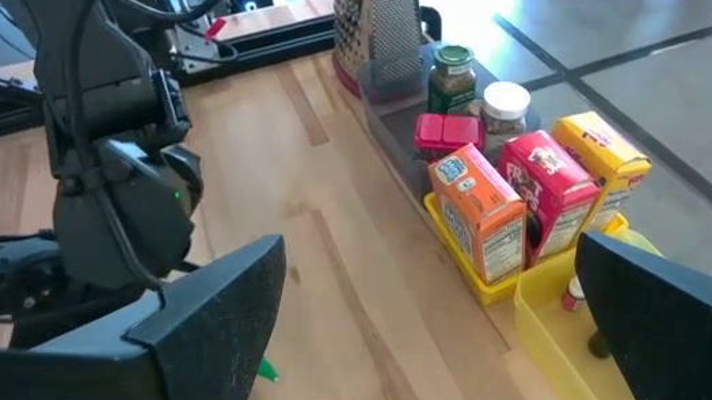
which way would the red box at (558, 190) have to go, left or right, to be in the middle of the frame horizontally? left
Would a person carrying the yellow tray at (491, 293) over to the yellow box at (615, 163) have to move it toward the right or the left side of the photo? right
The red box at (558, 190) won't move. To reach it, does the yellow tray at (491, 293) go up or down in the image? up
